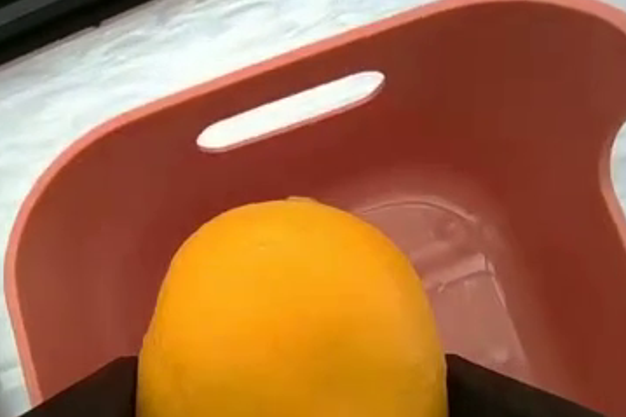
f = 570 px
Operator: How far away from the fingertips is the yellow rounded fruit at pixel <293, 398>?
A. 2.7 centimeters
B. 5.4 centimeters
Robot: A. 2.7 centimeters
